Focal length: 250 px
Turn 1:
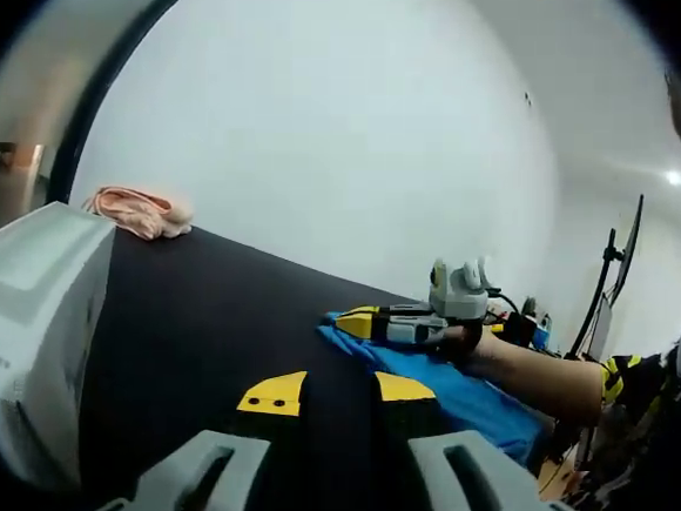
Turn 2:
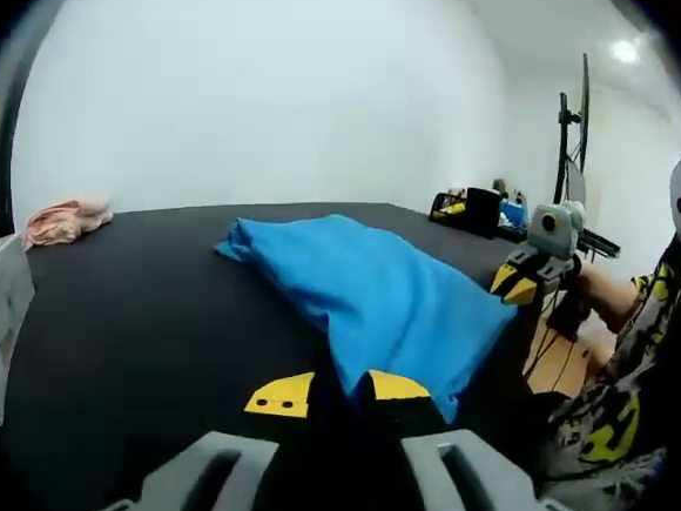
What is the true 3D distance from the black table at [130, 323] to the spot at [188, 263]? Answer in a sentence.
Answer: As the crow flies, the black table at [130, 323] to the spot at [188, 263] is 11.8 centimeters.
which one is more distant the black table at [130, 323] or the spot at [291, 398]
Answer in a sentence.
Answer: In this photo, of the black table at [130, 323] and the spot at [291, 398], the more distant one is the black table at [130, 323].
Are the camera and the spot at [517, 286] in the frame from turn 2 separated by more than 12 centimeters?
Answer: yes
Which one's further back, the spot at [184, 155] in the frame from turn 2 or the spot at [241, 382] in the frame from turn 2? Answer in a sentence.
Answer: Comparing how far the spot at [184, 155] in the frame from turn 2 and the spot at [241, 382] in the frame from turn 2 are from the camera, the farther is the spot at [184, 155] in the frame from turn 2.
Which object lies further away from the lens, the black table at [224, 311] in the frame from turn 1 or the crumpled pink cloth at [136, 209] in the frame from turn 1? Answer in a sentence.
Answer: Of the black table at [224, 311] in the frame from turn 1 and the crumpled pink cloth at [136, 209] in the frame from turn 1, the more distant from the viewpoint is the crumpled pink cloth.
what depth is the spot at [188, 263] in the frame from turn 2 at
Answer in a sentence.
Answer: The depth of the spot at [188, 263] in the frame from turn 2 is 23.3 centimeters.
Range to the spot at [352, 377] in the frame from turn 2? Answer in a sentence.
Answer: The range from the camera to the spot at [352, 377] in the frame from turn 2 is 11.3 centimeters.
